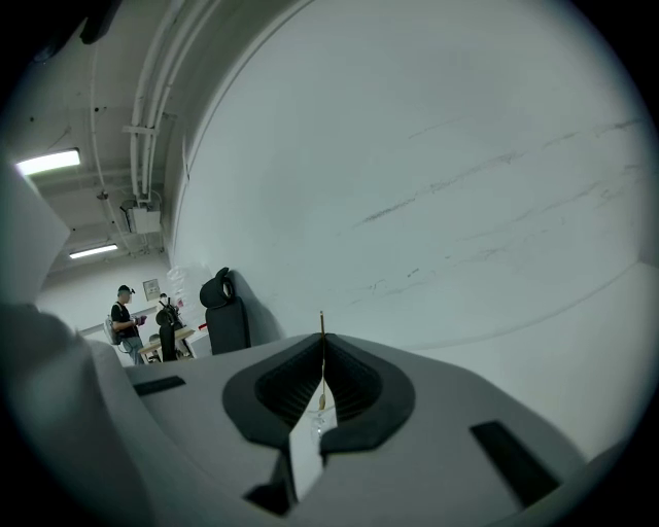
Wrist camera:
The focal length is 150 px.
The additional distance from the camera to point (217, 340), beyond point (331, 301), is 27 cm.
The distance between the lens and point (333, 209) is 35 cm.
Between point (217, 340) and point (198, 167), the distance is 120 cm.
